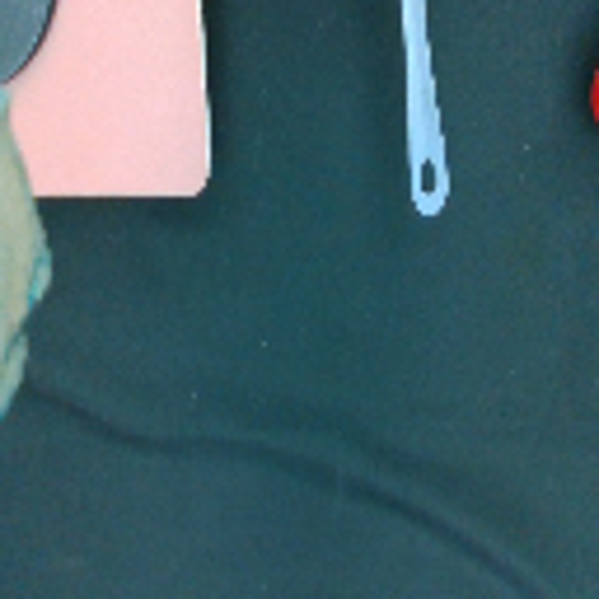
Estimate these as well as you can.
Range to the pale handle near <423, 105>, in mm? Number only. 260
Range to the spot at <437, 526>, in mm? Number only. 382
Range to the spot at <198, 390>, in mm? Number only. 343
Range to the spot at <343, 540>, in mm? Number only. 382
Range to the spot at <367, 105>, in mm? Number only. 296
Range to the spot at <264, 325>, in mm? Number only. 331
